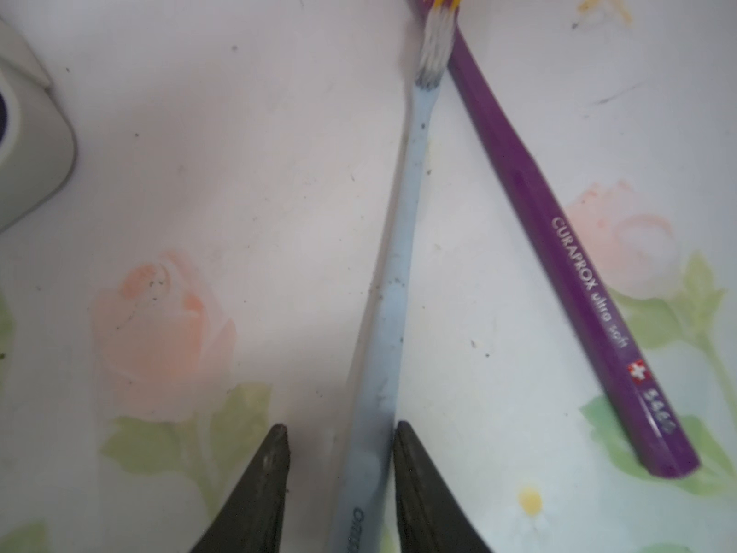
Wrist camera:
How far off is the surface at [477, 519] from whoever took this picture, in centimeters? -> 10.4 centimeters
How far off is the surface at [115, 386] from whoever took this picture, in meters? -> 0.093 meters
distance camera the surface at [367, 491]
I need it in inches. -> 3.9 inches
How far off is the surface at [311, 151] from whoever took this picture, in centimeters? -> 10.6 centimeters
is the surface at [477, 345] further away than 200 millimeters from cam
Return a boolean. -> false
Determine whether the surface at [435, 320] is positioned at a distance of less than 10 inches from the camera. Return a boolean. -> true
